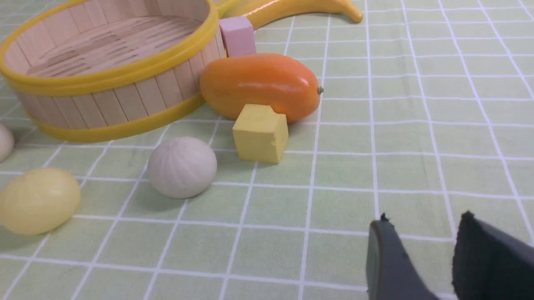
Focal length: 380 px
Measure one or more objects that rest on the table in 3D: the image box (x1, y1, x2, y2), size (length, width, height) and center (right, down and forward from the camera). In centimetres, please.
- white round object: [146, 137, 217, 199]; [4.9, 3.1, 3.8]; [-6.2, 1.8, 28.4] cm

